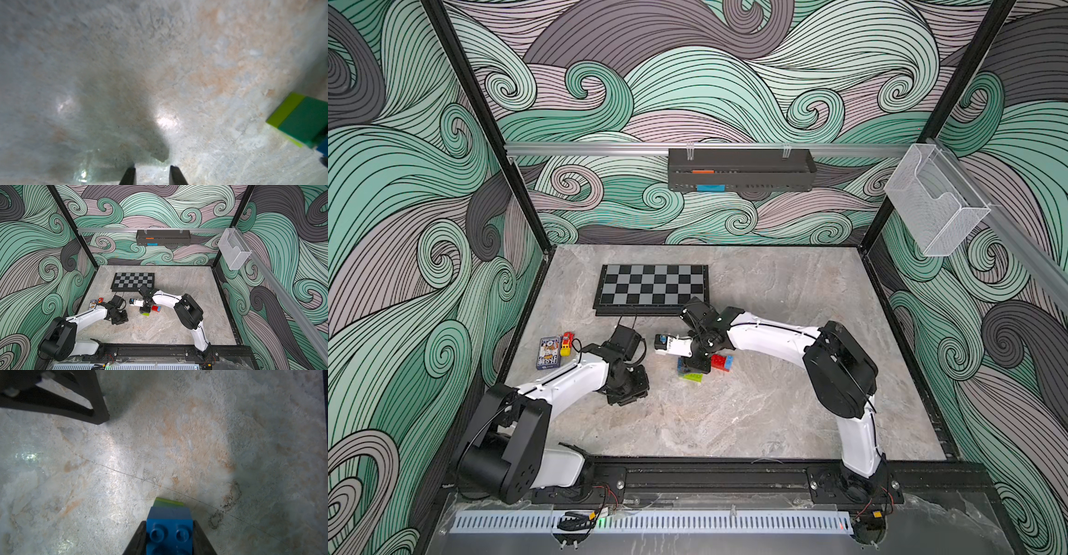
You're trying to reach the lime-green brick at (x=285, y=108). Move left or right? Right
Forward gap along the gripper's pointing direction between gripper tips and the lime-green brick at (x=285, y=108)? About 3 centimeters
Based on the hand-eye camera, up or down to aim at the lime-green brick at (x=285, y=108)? Up
